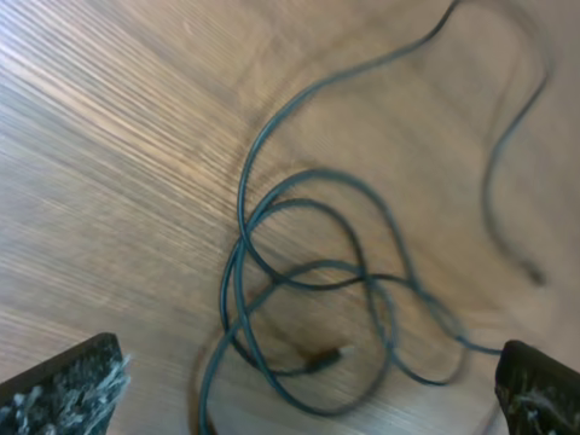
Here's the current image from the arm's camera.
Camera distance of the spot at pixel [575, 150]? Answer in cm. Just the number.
35.7

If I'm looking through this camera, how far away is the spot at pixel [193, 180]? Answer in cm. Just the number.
20.8

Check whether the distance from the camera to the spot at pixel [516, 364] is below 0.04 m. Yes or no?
no

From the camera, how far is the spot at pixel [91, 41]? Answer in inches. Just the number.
7.2

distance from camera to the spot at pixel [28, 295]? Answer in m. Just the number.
0.181

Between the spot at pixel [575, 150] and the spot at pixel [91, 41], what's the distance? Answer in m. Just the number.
0.405

